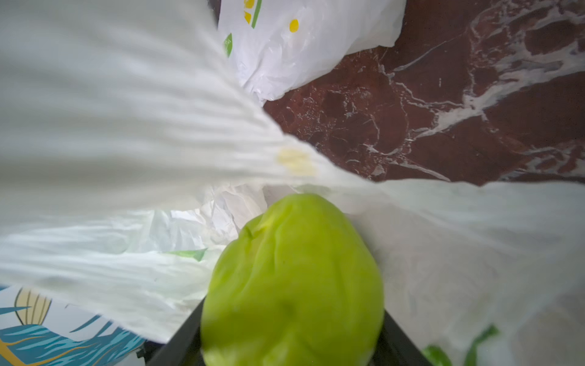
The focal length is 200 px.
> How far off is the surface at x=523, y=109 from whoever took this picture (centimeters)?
15.9 centimeters
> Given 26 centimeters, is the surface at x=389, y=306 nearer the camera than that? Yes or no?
yes
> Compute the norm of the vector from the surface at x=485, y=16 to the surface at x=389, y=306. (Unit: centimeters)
24.2 centimeters
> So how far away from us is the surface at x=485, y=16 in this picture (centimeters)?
17.3 centimeters
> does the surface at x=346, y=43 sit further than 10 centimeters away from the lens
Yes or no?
yes
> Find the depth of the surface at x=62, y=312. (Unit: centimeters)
49.7 centimeters
